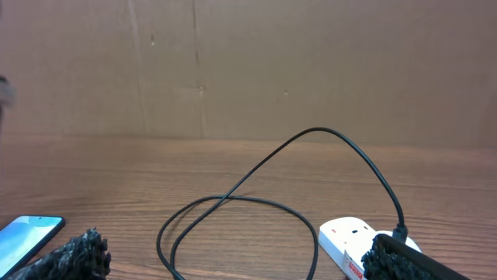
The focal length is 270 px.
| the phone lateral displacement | left by 289 millimetres |
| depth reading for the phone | 340 millimetres |
